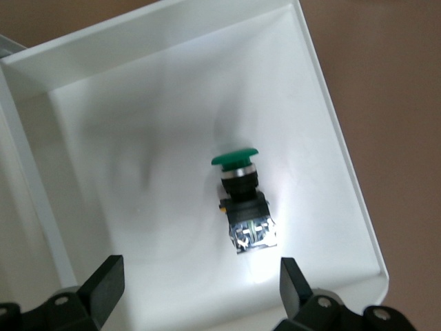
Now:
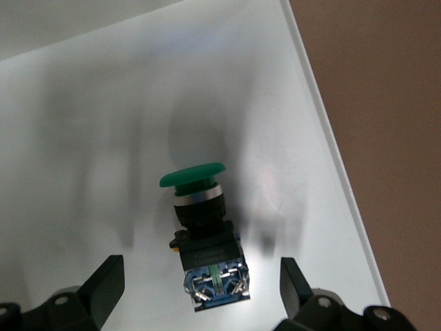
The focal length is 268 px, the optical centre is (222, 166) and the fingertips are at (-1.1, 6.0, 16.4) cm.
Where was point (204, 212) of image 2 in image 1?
[243, 183]
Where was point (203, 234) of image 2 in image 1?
[243, 199]
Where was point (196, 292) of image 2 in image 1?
[237, 239]
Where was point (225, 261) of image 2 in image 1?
[259, 217]
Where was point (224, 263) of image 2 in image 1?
[258, 219]
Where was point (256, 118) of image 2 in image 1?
[281, 115]
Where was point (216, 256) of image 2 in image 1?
[252, 214]
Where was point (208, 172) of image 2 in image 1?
[246, 154]
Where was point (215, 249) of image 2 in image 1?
[251, 209]
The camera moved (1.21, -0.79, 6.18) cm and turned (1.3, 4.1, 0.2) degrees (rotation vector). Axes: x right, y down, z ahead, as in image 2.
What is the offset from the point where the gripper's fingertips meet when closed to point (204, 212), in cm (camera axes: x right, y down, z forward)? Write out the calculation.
Same point in image 1: (243, 183)
Lens distortion: small
With the camera's turn undone = (243, 183) rotated by (-1.3, -4.1, -0.2) degrees = (224, 189)
Disparity in y = 189 − 212 = -23 px
Pixels from centre = 189 − 166 = 23 px
Depth = (focal length × move down − pixels from centre × move ahead) / disparity = (268 × (-0.79) − 23 × 6.18) / (-23) = (-211.72 − 142.14) / (-23) = -353.86 / (-23) = 15.4 cm
Right of the camera = (x − centre x) × depth / focal length = (204 − 222) × 15.4 / 268 = -1.0 cm
Down from the camera = (y − centre y) × depth / focal length = (212 − 166) × 15.4 / 268 = 2.6 cm
Offset = (right, down, depth) − fingertips = (-1.0, 2.6, 15.4) − (-1.1, 6.0, 16.4) = (0.1, -3.4, -1.0) cm
If I closed now, would that point be between the fingertips? no
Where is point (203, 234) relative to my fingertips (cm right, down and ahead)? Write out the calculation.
Same point in image 1: (243, 199)
Lens distortion: small
With the camera's turn undone = (243, 199) rotated by (-1.3, -4.1, -0.2) degrees = (224, 205)
Disparity in y = 205 − 234 = -29 px
Pixels from centre = 205 − 166 = 39 px
Depth = (focal length × move down − pixels from centre × move ahead) / disparity = (268 × (-0.79) − 39 × 6.18) / (-29) = (-211.72 − 241.02) / (-29) = -452.74 / (-29) = 15.6 cm
Right of the camera = (x − centre x) × depth / focal length = (203 − 222) × 15.6 / 268 = -1.1 cm
Down from the camera = (y − centre y) × depth / focal length = (234 − 166) × 15.6 / 268 = 4.0 cm
Offset = (right, down, depth) − fingertips = (-1.1, 4.0, 15.6) − (-1.1, 6.0, 16.4) = (0.0, -2.0, -0.8) cm
If I closed now, would that point be between the fingertips? no
